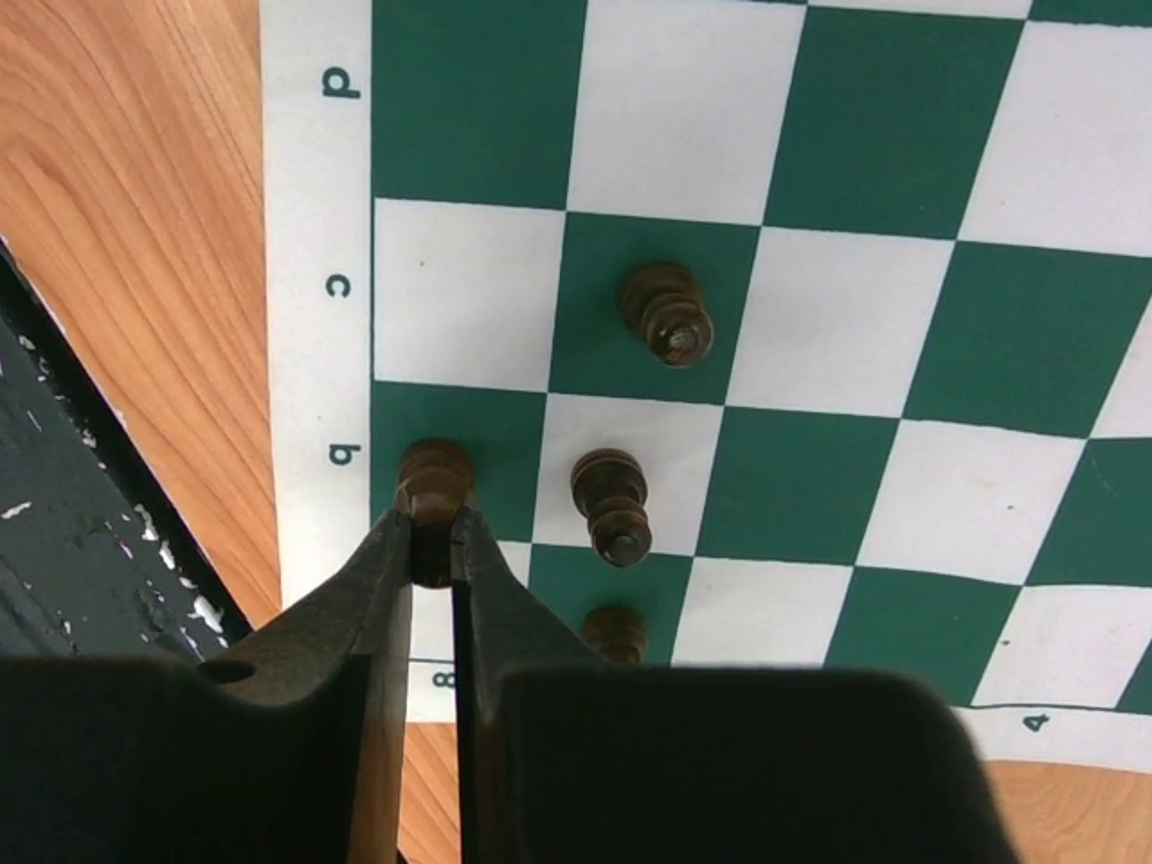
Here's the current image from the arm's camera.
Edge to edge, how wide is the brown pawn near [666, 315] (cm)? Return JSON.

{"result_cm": 1.4}

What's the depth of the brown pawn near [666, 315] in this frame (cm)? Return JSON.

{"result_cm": 13.0}

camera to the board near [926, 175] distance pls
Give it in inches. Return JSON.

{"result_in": 5.5}

